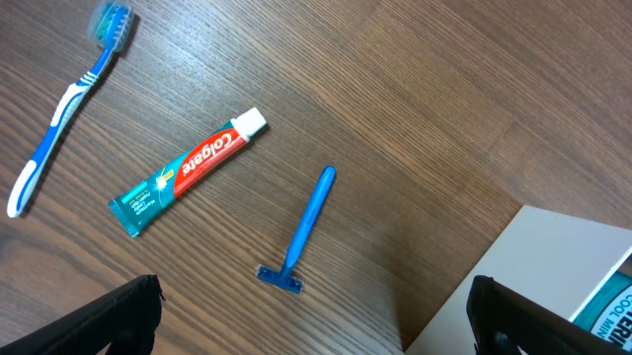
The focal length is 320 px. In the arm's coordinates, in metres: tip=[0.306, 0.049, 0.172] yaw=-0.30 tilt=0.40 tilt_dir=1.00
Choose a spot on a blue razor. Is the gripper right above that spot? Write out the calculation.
Blue razor: pixel (279, 277)
Going straight down, the gripper lands at: (291, 201)
Gap right in the image ≈ -0.009 m
Gap up in the image ≈ -0.062 m
Image right, in the arm's axes = (cos(yaw), sin(yaw)) = (cos(-0.30), sin(-0.30)) = (0.955, -0.296)
Image up, in the arm's axes = (-sin(yaw), cos(yaw)) = (0.296, 0.955)
Move = gap right * image right + gap up * image up = -0.009 * (0.955, -0.296) + (-0.062) * (0.296, 0.955) = (-0.027, -0.057) m
New position = tip + move = (0.306, 0.049) + (-0.027, -0.057) = (0.279, -0.008) m
Length of the move = sqrt((-0.027)^2 + (-0.057)^2) = 0.063 m
Lined up (within 0.02 m)? 0.063 >= 0.02, so no
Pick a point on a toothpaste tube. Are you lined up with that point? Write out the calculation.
Toothpaste tube: pixel (139, 205)
Going straight down, the gripper lands at: (291, 201)
Gap right in the image ≈ -0.121 m
Gap up in the image ≈ -0.001 m
Image right, in the arm's axes = (cos(yaw), sin(yaw)) = (cos(-0.30), sin(-0.30)) = (0.955, -0.296)
Image up, in the arm's axes = (-sin(yaw), cos(yaw)) = (0.296, 0.955)
Move = gap right * image right + gap up * image up = -0.121 * (0.955, -0.296) + (-0.001) * (0.296, 0.955) = (-0.116, 0.035) m
New position = tip + move = (0.306, 0.049) + (-0.116, 0.035) = (0.190, 0.084) m
Length of the move = sqrt((-0.116)^2 + 0.035^2) = 0.121 m
Lined up (within 0.02 m)? 0.121 >= 0.02, so no
